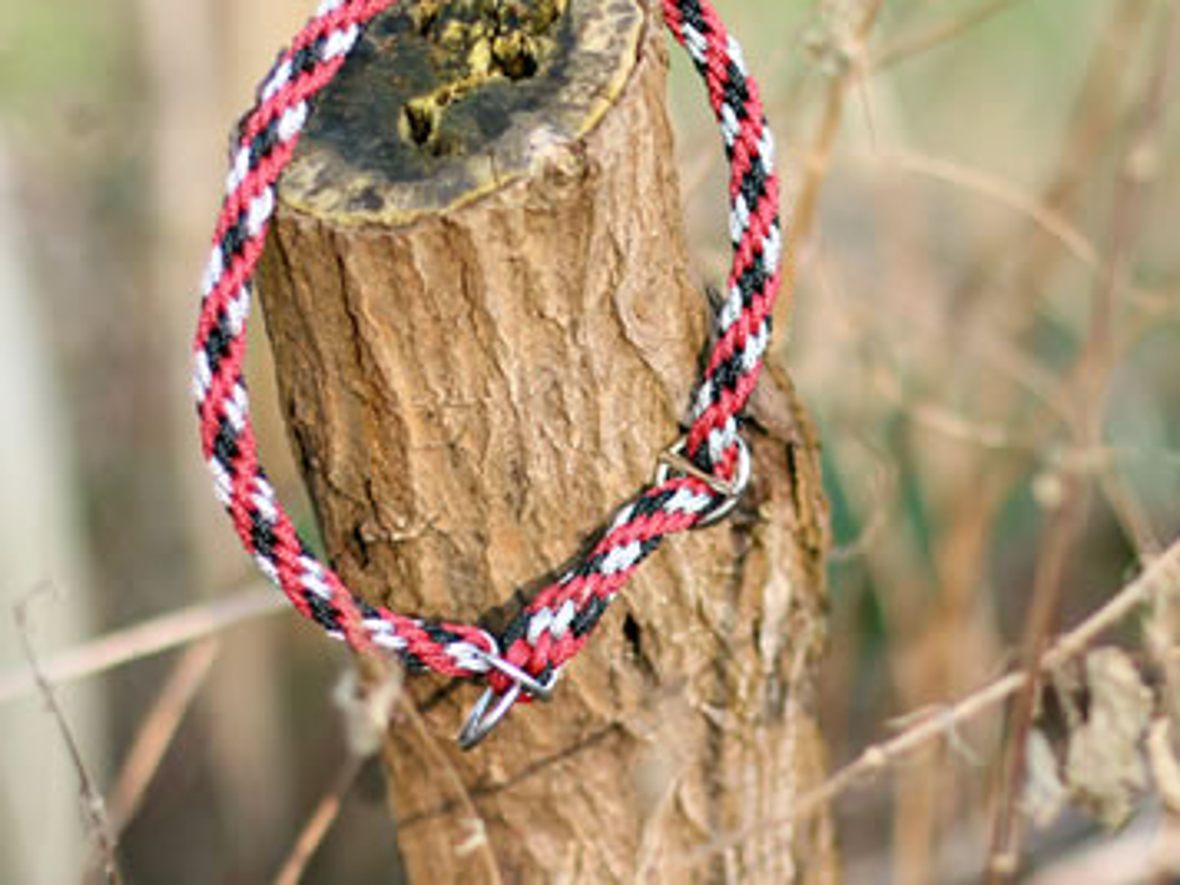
Would you say the thin twig near (1108, 611) sits under 80 cm away from the camera? Write 1 for yes and 0 for no. 1
What distance is the rope loop from the camera at? Use a full sentence. From where the picture was taken, the rope loop is about 42.4 cm away.
Estimate how far from the lens the metal clip near (498, 704) is. Use a full sentence. Relative to the camera, the metal clip near (498, 704) sits at a depth of 41.8 cm.
What's the z-distance of point (482, 492) from the camera? Use a full sentence. The depth of point (482, 492) is 41.8 cm.
Depth reading at point (356, 144)? Use a full sentence. Relative to the camera, point (356, 144) sits at a depth of 39.9 cm.
please estimate depth for point (482, 359)
Use a full sentence. The estimated depth of point (482, 359) from the camera is 40.3 cm.
Are the camera and point (286, 236) more than 90 cm apart? Write 1 for yes and 0 for no. 0
